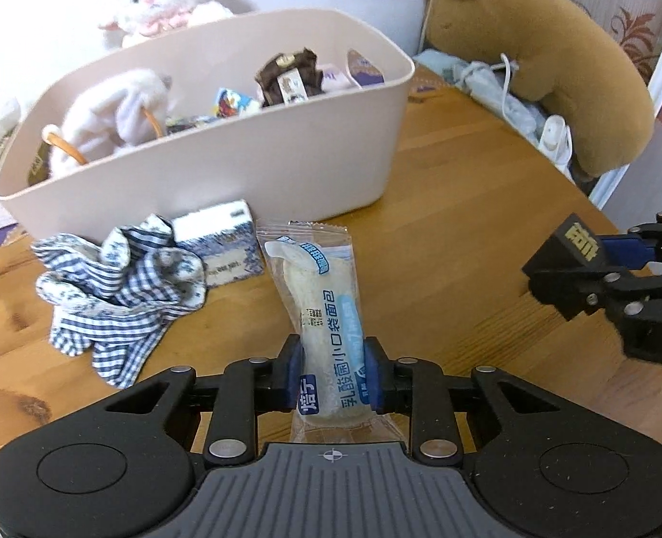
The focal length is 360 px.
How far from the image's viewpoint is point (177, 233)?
0.626 ft

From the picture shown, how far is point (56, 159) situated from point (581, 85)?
1.949 feet

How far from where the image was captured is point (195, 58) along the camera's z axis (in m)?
0.288

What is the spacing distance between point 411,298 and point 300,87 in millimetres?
173

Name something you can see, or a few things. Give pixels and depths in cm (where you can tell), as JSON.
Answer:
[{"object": "brown packet", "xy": [289, 75], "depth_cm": 24.6}, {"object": "beige storage bin", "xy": [220, 170], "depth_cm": 18.2}, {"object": "blue-white tissue pack", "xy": [220, 252], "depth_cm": 20.5}, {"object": "clear-wrapped bread packet", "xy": [320, 300]}, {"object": "white plush toy", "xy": [114, 113], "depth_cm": 18.4}, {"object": "blue checked cloth", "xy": [119, 290], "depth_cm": 17.2}]

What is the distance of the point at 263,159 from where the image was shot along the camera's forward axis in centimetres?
18.8

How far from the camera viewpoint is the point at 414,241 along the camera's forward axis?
0.263 meters

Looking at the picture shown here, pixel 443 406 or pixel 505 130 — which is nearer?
pixel 443 406

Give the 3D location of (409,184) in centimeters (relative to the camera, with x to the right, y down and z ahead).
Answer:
(6.8, -7.3, 29.9)

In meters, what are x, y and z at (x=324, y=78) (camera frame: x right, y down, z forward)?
(-0.006, -0.165, 0.280)

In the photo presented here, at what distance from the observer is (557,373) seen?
0.204 m

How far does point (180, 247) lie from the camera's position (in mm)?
191

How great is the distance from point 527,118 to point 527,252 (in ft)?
0.811

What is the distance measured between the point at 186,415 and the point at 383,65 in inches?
10.33

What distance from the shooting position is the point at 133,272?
0.565 feet

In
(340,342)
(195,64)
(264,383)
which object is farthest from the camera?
(195,64)

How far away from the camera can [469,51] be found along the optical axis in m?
0.444

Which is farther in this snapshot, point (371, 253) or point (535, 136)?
point (535, 136)
